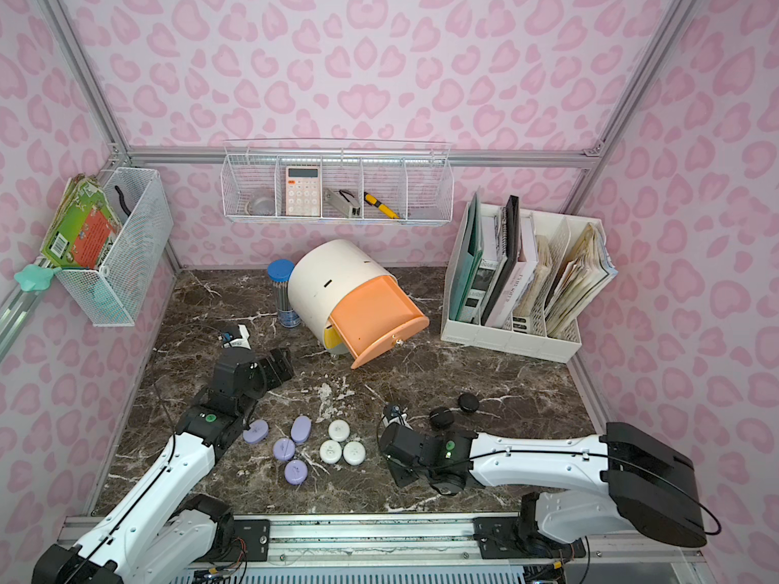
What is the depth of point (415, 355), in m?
1.024
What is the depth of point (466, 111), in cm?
91.1
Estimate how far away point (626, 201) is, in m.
0.915
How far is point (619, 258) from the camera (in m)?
0.943
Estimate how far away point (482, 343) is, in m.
1.012
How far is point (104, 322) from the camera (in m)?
0.812
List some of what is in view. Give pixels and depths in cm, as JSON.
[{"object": "orange top drawer", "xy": [372, 317], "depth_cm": 88.0}, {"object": "yellow middle drawer", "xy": [331, 338], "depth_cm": 88.6}, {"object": "white round drawer cabinet", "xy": [322, 273], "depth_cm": 93.1}, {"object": "white file organizer box", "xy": [517, 282], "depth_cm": 91.5}, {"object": "green red booklet", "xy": [84, 225], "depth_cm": 74.7}, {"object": "grey stapler", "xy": [348, 209], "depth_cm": 91.2}]
